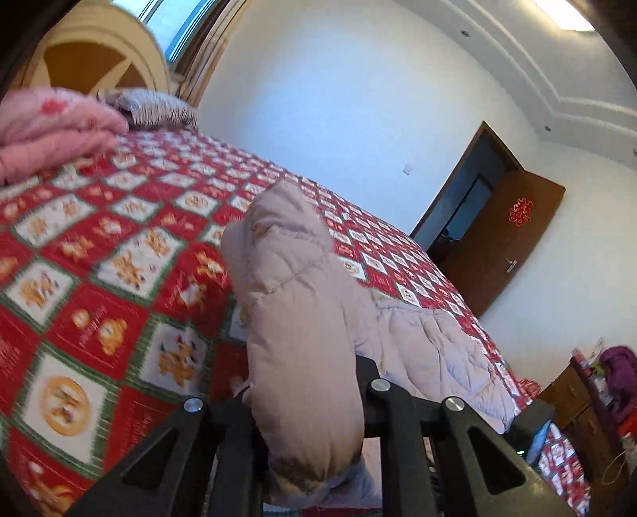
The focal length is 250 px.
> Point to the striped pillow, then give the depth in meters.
x=155, y=111, 0.73 m
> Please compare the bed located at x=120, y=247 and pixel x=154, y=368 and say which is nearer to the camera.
pixel x=154, y=368
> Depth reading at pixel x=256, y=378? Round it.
about 0.06 m
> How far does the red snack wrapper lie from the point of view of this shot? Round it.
I can't find the red snack wrapper in this picture.
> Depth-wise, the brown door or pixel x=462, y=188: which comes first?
the brown door
